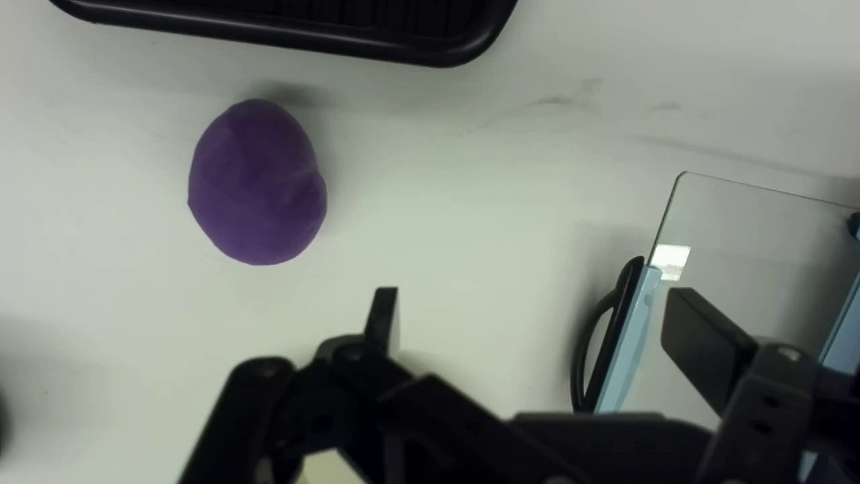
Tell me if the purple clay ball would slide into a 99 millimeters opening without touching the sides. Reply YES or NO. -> YES
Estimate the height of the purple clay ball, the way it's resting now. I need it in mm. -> approx. 63 millimeters
